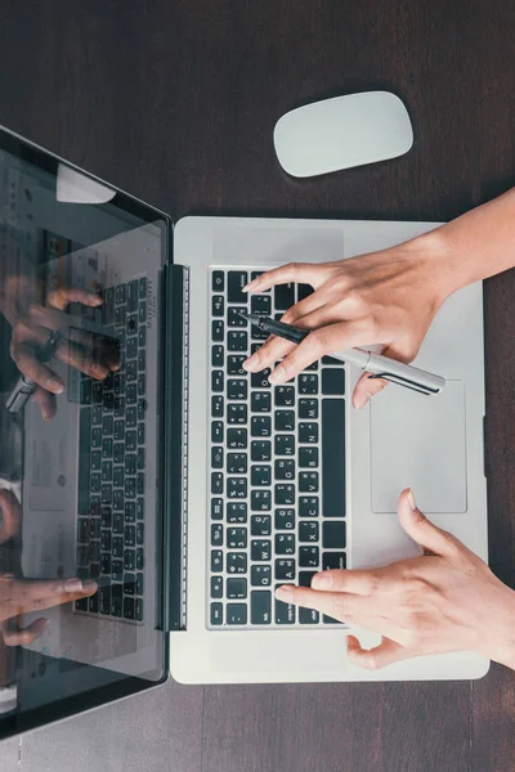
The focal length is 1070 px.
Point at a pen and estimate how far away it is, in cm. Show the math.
Location: (358, 358)
Edge pixels: (240, 314), (440, 389)
Size in the image = √((440 - 240)² + (389 - 314)²) = 214 px
True size ≈ 16.0 cm
Distance = focal length × true size / size in the image = 1070 × 16.0 / 214 = 80.0 cm
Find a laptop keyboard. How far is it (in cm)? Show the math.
Location: (271, 466)
Edge pixels: (258, 273), (278, 625)
Size in the image = √((278 - 258)² + (625 - 273)²) = 353 px
True size ≈ 27.0 cm
Distance = focal length × true size / size in the image = 1070 × 27.0 / 353 = 81.8 cm
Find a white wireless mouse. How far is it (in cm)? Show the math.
Location: (343, 133)
Edge pixels: (276, 147), (408, 120)
Size in the image = √((408 - 276)² + (147 - 120)²) = 135 px
True size ≈ 10.7 cm
Distance = focal length × true size / size in the image = 1070 × 10.7 / 135 = 84.8 cm
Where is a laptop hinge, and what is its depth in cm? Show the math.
Location: (174, 445)
Edge pixels: (174, 628), (177, 265)
Size in the image = √((177 - 174)² + (628 - 265)²) = 363 px
True size ≈ 27.5 cm
Distance = focal length × true size / size in the image = 1070 × 27.5 / 363 = 81.1 cm
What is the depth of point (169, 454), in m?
0.80
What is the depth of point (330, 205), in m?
0.86
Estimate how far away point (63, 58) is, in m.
0.86
